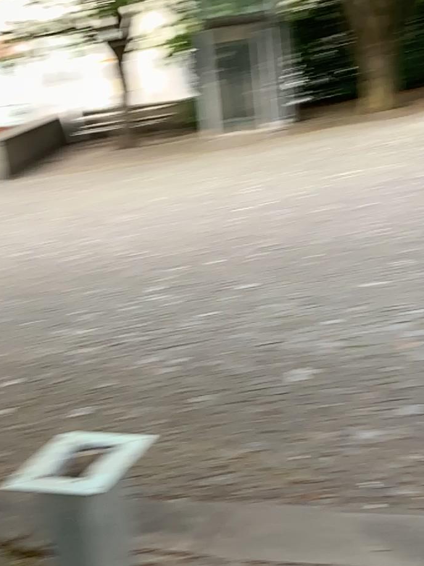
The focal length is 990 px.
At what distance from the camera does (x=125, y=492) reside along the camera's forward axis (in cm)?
285

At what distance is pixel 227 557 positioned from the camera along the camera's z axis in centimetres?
302

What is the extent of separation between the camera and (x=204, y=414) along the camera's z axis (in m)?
4.79

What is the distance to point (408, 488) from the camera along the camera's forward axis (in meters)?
3.61

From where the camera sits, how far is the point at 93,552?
110 inches

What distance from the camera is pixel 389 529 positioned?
309 cm
